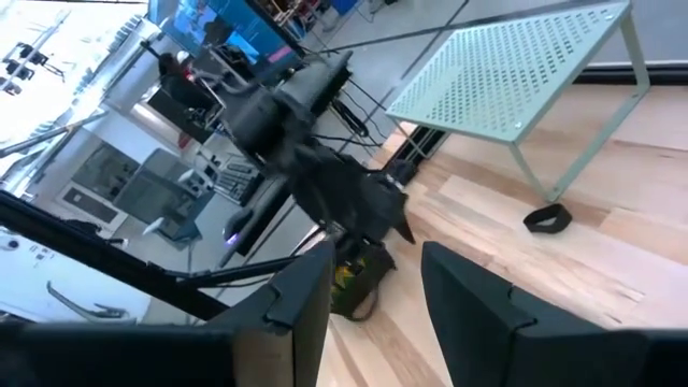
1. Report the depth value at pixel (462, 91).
54.0 centimetres
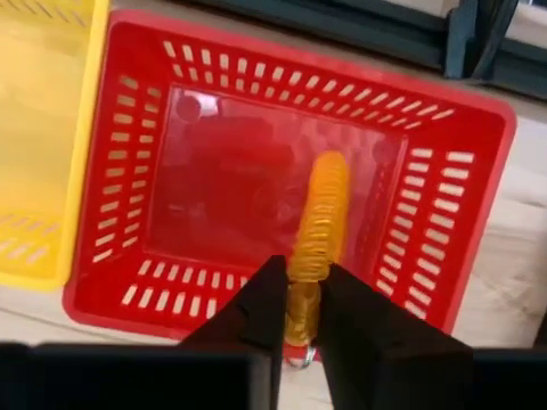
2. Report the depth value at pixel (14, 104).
16.7 centimetres
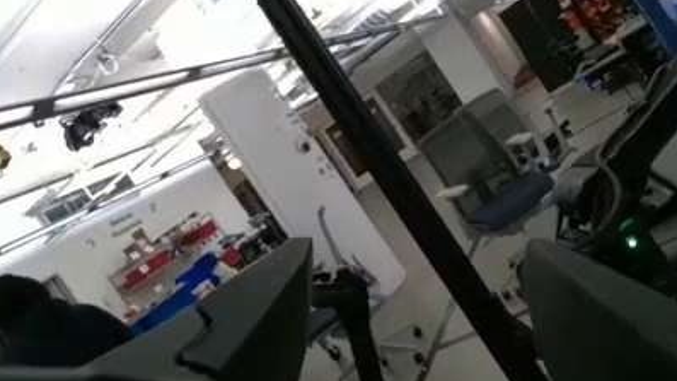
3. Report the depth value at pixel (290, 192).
389.6 centimetres
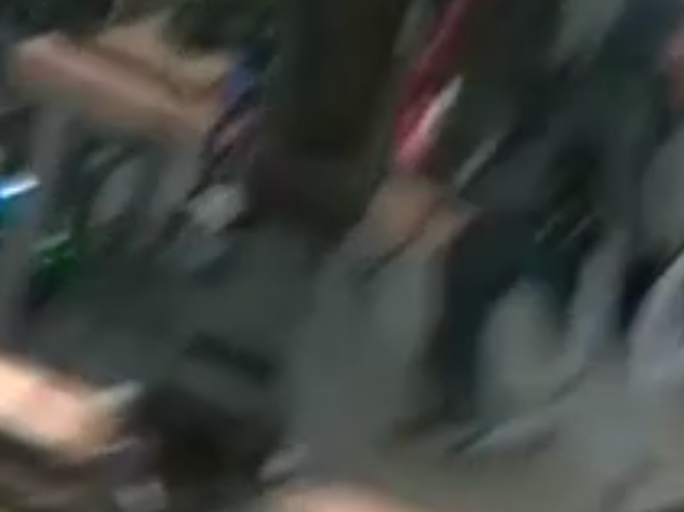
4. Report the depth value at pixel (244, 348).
63.7 centimetres
